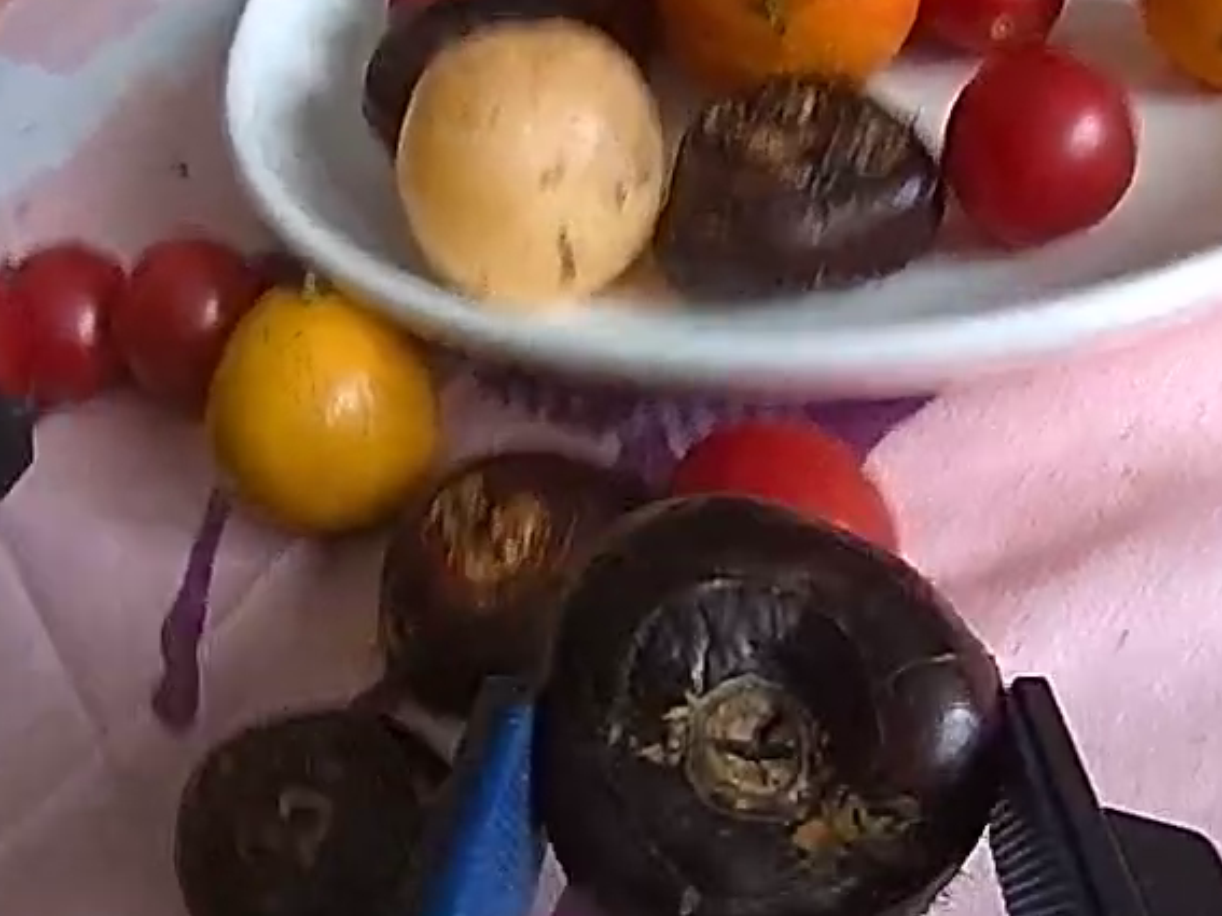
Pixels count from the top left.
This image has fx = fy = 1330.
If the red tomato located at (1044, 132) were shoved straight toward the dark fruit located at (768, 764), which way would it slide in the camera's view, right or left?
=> left
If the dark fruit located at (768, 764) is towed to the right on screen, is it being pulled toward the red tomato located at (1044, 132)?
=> yes
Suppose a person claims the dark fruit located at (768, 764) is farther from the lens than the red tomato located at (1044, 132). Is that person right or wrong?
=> wrong
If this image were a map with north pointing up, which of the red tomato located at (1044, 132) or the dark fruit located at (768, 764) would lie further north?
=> the red tomato
